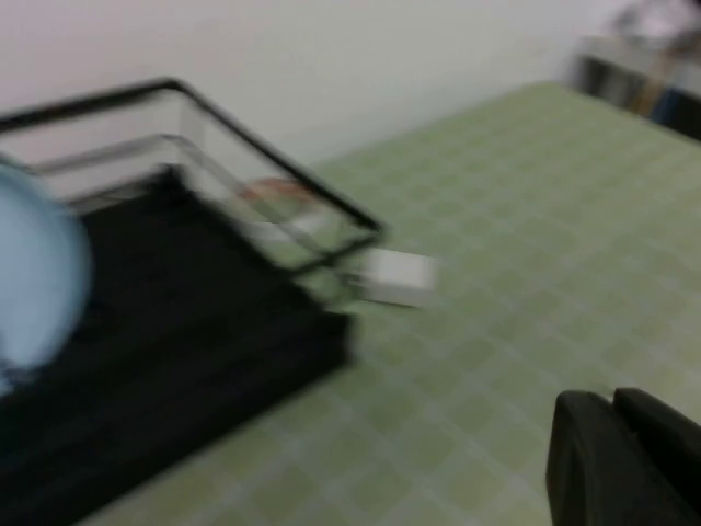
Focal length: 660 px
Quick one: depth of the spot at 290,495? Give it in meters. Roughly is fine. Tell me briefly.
From where the picture was taken, the spot at 290,495 is about 0.44m away.

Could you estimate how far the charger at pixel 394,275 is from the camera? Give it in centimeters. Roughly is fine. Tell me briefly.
The camera sees the charger at pixel 394,275 at a depth of 60cm.

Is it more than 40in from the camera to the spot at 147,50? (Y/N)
N

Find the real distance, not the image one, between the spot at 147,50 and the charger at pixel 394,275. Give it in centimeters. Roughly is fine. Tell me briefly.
The 3D distance between the spot at 147,50 and the charger at pixel 394,275 comes to 29cm.

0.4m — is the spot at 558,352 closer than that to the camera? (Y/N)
N

